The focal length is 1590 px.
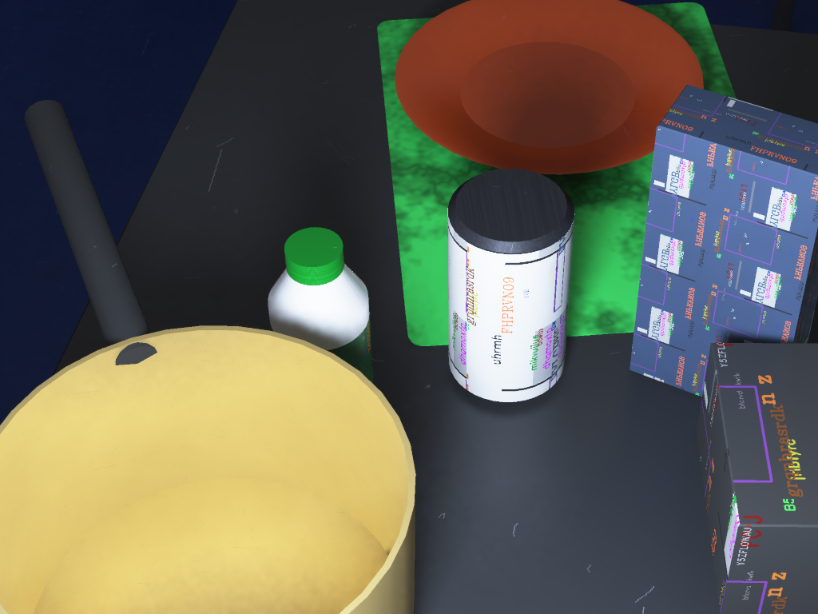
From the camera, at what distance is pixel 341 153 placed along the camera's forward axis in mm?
1052

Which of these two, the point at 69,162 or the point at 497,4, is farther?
the point at 497,4

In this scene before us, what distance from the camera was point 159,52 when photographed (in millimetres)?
2194

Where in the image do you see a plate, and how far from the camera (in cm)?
(545, 82), 109.4 cm

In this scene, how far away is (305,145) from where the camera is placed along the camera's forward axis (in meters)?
1.058

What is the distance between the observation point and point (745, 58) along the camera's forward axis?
1116 mm

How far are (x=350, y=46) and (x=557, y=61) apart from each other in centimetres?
14.9

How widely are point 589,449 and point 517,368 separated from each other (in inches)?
2.35

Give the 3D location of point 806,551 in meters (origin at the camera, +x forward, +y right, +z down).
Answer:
(0.751, 0.188, 0.115)

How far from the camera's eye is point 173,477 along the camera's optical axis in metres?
0.844

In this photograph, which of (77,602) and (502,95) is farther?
(502,95)

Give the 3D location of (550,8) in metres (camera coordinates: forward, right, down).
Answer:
(1.139, 0.102, -0.214)

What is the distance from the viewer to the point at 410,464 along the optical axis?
71.4cm

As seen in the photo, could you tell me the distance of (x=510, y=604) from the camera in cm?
79.6

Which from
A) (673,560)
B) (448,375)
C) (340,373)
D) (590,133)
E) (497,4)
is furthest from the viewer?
(497,4)

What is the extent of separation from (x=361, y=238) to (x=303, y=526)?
22.8 cm

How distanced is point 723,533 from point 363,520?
0.184 m

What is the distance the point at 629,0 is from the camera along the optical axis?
7.409ft
